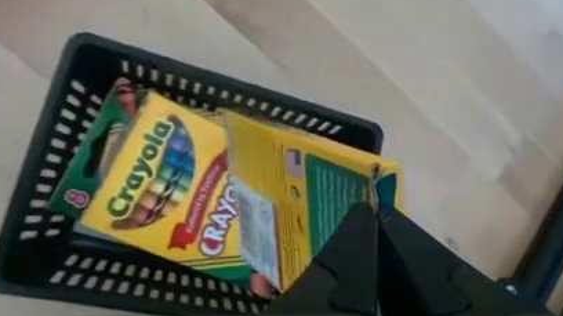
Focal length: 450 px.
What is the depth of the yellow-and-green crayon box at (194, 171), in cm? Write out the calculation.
Actual size: about 6.8 cm
Edges: (161, 255), (214, 123)
Size in pixels = sqrt((214 - 161)^2 + (255 - 123)^2) = 142 px
Distance from the camera = focal length * actual size / size in pixels = 450 * 6.8 / 142 = 21.5 cm
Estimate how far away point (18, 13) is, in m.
0.234
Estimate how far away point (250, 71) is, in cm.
27.4
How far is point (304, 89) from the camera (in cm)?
28.5
